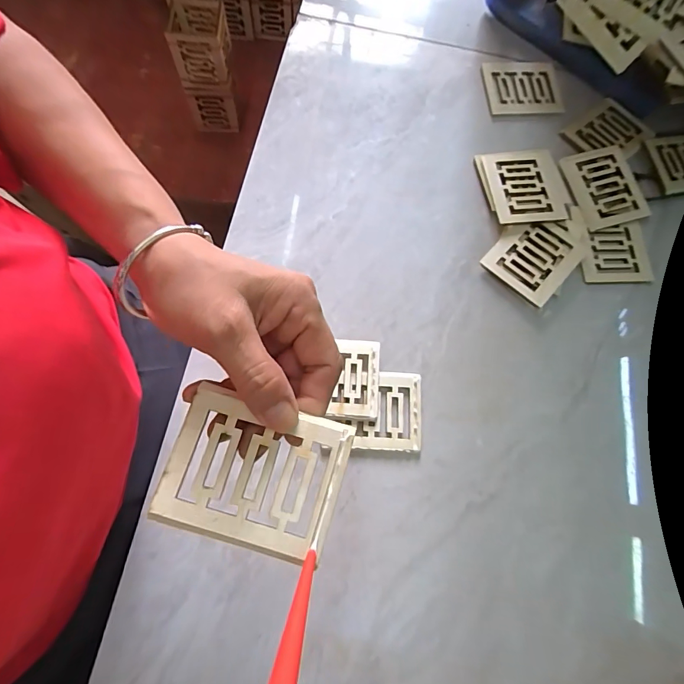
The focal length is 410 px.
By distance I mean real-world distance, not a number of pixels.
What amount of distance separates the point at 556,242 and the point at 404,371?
0.189m

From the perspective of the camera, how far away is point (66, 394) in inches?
7.67

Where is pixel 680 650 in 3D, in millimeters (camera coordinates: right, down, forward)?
(256, 234, 307)

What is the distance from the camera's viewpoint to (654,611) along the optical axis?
31.1 centimetres

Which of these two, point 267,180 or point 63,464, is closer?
point 63,464

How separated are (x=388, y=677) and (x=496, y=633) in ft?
0.276

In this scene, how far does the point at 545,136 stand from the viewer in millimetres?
413

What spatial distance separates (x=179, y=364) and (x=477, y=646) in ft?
1.070

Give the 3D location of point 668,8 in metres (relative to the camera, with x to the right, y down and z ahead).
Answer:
(0.263, -0.268, 0.327)

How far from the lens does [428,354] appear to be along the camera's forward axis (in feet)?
1.159

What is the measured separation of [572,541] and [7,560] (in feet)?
1.182

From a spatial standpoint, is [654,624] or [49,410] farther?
[654,624]

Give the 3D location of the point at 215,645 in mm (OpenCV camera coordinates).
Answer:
(-89, 213, 285)

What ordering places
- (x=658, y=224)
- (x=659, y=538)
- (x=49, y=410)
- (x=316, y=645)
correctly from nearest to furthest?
(x=49, y=410)
(x=316, y=645)
(x=659, y=538)
(x=658, y=224)

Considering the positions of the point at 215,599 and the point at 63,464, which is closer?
the point at 63,464

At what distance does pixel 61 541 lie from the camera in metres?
0.214

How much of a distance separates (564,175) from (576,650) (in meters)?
0.407

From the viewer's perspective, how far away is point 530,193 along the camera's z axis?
15.25 inches

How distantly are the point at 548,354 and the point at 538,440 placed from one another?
0.077 m

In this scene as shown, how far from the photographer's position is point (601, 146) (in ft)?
1.355

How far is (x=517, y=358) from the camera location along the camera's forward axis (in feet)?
1.168

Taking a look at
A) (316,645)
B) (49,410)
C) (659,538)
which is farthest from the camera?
(659,538)

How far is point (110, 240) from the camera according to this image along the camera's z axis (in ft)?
0.714
